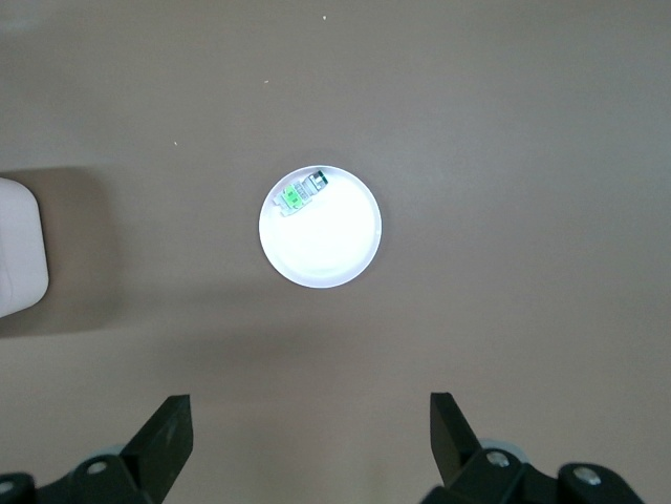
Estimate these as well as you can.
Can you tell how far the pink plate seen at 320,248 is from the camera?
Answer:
The pink plate seen at 320,248 sits about 62.4 centimetres away.
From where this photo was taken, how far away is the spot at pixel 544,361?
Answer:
About 64.5 centimetres from the camera.
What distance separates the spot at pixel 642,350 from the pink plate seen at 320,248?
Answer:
Estimated: 54.0 centimetres.
